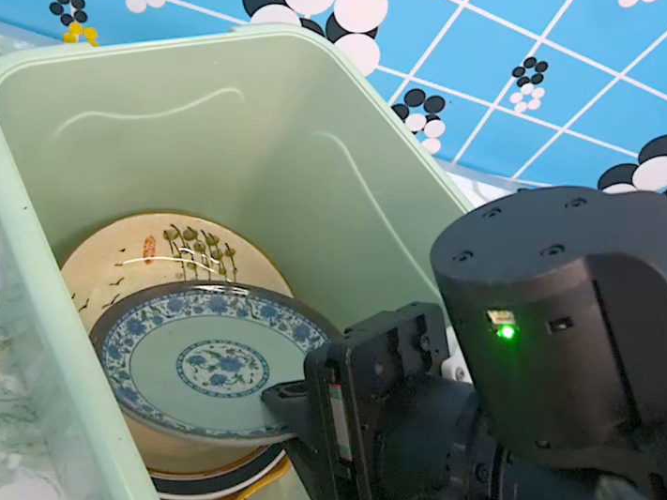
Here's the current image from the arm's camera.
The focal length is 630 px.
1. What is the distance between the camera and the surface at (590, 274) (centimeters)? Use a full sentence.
The range from the camera to the surface at (590, 274) is 16.7 centimeters.
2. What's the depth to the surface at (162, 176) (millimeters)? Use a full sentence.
The surface at (162, 176) sits 449 millimeters from the camera.
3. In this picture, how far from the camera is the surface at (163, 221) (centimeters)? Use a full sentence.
The surface at (163, 221) has a depth from the camera of 46.3 centimeters.
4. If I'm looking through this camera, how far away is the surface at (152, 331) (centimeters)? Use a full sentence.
The surface at (152, 331) sits 38.8 centimeters from the camera.
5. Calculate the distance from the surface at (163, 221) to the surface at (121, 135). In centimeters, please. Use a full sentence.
The Euclidean distance from the surface at (163, 221) to the surface at (121, 135) measures 8.4 centimeters.
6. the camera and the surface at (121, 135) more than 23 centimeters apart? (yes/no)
Yes.
